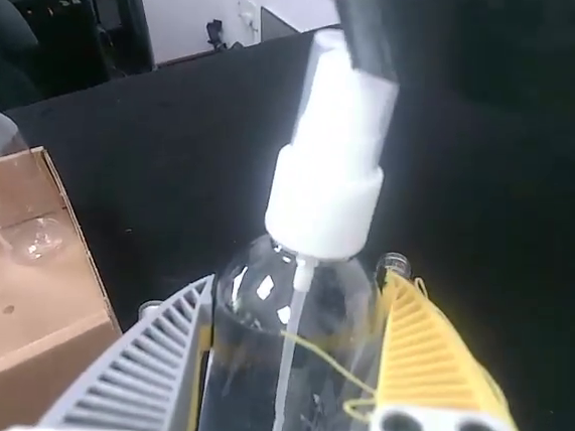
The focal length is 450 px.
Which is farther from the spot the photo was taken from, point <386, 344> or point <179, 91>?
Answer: Point <179, 91>.
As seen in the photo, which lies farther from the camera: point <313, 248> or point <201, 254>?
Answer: Point <201, 254>.
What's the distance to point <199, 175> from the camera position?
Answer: 439 mm.
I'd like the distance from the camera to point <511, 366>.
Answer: 267 mm.
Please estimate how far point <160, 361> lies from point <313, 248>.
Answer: 41 mm.
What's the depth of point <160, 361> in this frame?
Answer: 95 mm.
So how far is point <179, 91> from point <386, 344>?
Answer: 544 mm.
